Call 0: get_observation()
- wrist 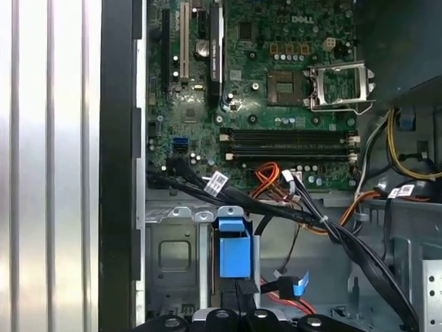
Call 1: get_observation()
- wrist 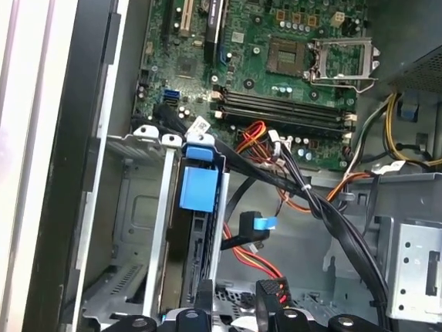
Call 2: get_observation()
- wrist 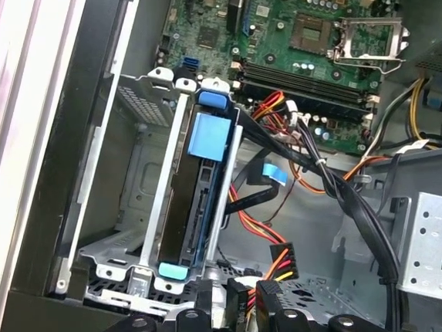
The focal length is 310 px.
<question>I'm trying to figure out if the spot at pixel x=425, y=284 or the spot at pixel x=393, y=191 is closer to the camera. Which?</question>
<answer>the spot at pixel x=425, y=284</answer>
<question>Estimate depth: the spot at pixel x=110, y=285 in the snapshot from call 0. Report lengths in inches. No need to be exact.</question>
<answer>7 inches</answer>
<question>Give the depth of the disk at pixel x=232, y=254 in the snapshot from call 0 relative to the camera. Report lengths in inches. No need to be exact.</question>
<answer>8 inches</answer>
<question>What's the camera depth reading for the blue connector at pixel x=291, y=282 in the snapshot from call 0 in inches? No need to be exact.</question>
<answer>7 inches</answer>
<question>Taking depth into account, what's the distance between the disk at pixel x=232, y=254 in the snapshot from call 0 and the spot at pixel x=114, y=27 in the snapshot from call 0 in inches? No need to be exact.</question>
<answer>6 inches</answer>
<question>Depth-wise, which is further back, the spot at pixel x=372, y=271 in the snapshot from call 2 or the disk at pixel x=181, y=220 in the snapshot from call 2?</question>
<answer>the spot at pixel x=372, y=271 in the snapshot from call 2</answer>
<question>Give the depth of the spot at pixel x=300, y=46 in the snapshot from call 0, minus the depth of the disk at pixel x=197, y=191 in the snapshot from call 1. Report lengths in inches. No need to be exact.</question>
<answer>7 inches</answer>
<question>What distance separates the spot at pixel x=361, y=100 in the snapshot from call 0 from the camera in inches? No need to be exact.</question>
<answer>14 inches</answer>
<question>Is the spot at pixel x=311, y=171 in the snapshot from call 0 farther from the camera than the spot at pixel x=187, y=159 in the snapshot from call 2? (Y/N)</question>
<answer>Y</answer>
